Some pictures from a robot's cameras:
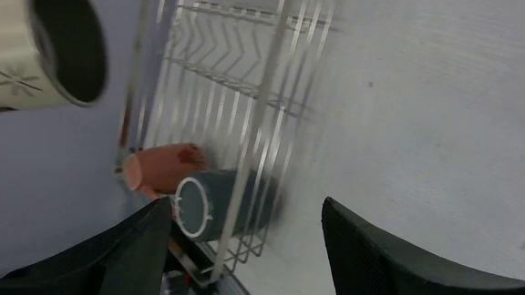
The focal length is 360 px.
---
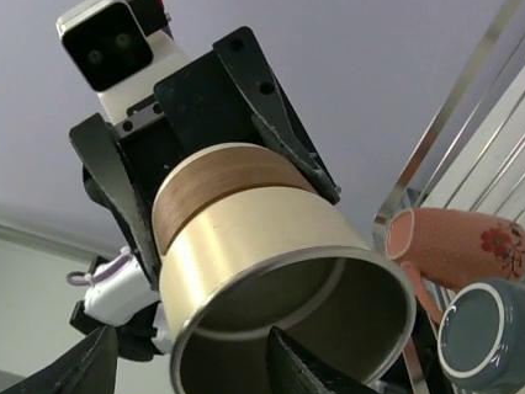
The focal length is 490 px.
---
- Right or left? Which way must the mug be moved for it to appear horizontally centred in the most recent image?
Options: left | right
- left
